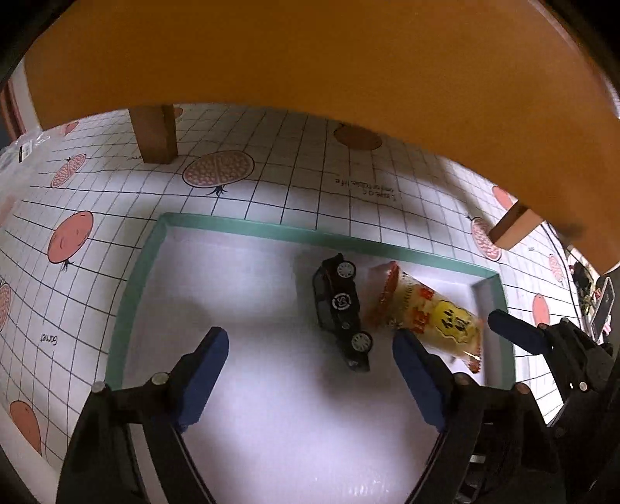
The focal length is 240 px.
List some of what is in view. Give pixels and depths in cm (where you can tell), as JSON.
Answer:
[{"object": "phone", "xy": [605, 306]}, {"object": "black toy car", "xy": [343, 310]}, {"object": "clear plastic bag", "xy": [19, 155]}, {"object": "drawer", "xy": [240, 223], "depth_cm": 16.0}]

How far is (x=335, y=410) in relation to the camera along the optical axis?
137 millimetres

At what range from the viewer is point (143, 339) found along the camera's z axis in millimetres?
133

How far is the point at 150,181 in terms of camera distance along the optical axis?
205mm

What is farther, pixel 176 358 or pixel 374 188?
pixel 374 188

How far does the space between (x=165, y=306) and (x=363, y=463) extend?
181 millimetres

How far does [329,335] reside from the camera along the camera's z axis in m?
0.159

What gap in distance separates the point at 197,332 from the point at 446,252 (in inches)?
9.20

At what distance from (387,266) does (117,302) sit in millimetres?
222

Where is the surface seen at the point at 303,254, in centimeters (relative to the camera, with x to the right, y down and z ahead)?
(-0.4, -0.7, 18.3)

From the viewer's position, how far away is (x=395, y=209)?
0.756ft

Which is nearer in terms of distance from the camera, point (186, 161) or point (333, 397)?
point (333, 397)

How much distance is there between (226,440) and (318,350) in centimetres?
9.0

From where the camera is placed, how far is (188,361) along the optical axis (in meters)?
0.083

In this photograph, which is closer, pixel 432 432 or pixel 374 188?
pixel 432 432

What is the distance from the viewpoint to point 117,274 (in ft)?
0.510

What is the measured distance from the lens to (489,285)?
17.4cm

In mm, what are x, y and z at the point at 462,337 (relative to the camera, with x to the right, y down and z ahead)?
(115, 55, 145)
